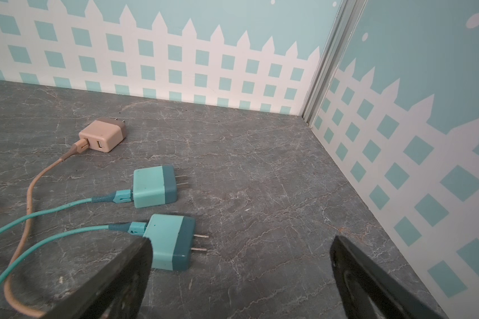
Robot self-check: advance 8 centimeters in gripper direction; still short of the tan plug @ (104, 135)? Yes.
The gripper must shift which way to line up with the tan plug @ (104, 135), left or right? Left.
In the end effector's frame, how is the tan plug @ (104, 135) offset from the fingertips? Left 19.0 centimeters, down 2.4 centimeters, forward 18.3 centimeters.
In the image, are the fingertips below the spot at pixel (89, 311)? No.
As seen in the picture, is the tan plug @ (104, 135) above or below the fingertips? Above.
